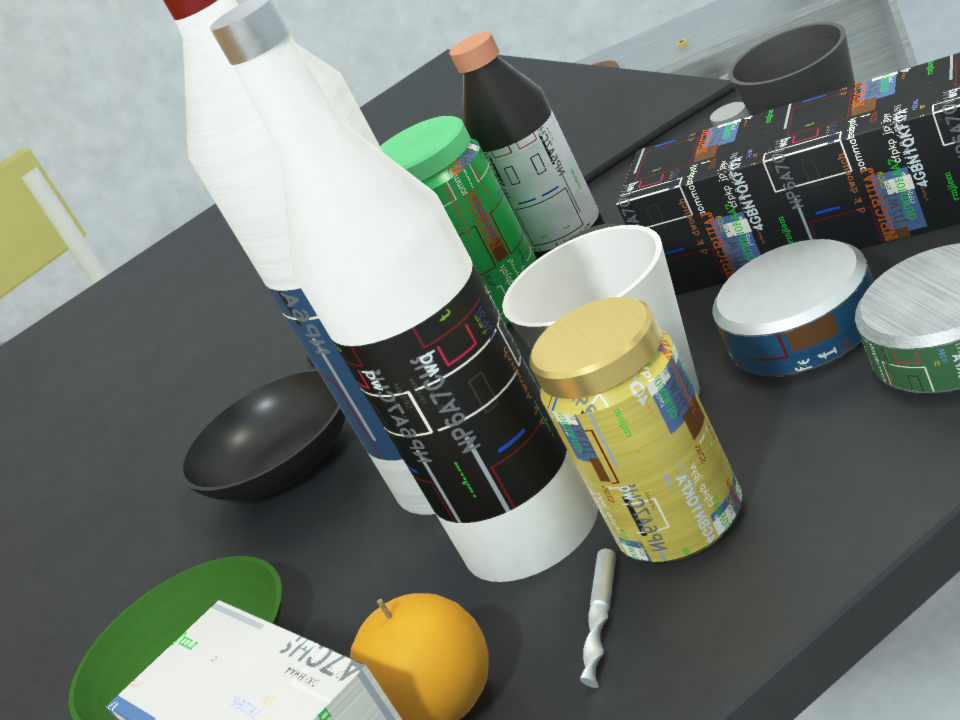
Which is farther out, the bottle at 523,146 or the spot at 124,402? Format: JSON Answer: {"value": "spot at 124,402"}
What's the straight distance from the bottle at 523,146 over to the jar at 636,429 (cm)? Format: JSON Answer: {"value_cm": 35.7}
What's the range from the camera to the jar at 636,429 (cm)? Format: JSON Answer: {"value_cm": 64.5}
